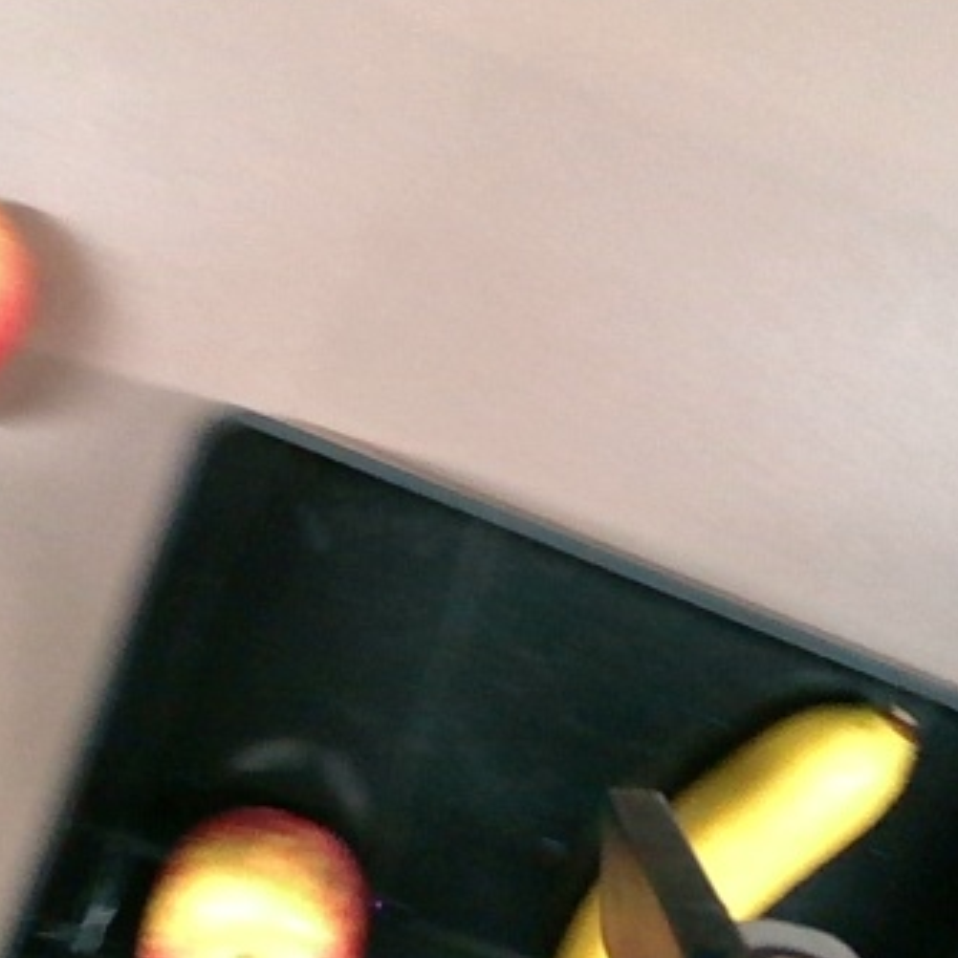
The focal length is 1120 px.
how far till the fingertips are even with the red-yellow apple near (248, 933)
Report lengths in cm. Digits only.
17.5
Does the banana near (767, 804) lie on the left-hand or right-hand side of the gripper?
right
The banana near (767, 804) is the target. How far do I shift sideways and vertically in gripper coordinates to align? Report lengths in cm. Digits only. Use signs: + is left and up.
(-14.5, -7.5)
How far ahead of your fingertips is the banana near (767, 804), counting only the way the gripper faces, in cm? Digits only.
18.4
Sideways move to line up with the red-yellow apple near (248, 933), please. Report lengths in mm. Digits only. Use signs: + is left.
20
